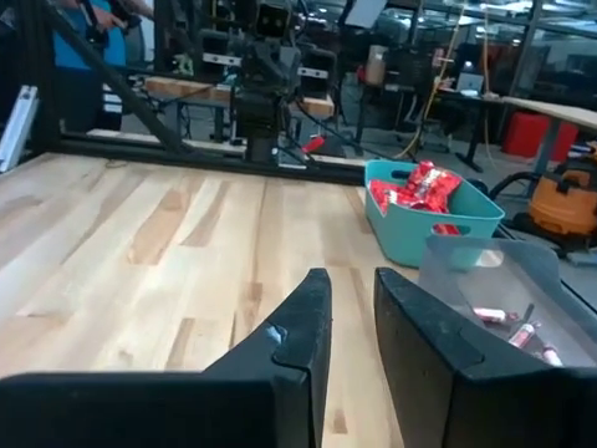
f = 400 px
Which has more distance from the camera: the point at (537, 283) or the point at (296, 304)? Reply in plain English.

As for the point at (296, 304) and the point at (537, 283), the farther away is the point at (537, 283).

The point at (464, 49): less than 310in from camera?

Yes.

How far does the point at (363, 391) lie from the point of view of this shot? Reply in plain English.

The point at (363, 391) is at a depth of 12.0in.

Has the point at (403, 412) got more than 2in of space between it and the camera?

Yes.

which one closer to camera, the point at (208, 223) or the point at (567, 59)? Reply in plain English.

Measured from the camera, the closer of the point at (208, 223) and the point at (567, 59) is the point at (208, 223).

